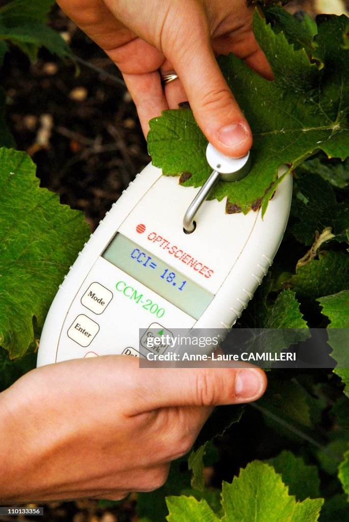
Question: will need to grip the white plastic casing near (162, 218), how wide is it
A. 0.041 m
B. 0.116 m
C. 0.069 m
Answer: C. 0.069 m

Question: What's your best estimate of how long the lcd display screen near (158, 276) is?
A. 0.229 m
B. 0.111 m
C. 0.054 m
D. 0.474 m
Answer: C. 0.054 m

Question: I'd like the distance from the camera to the white plastic casing near (162, 218).
A. 0.392 m
B. 0.650 m
Answer: A. 0.392 m

Question: In this picture, how far from the camera is the lcd display screen near (158, 276)?
A. 0.196 m
B. 0.277 m
C. 0.139 m
D. 0.390 m
Answer: D. 0.390 m

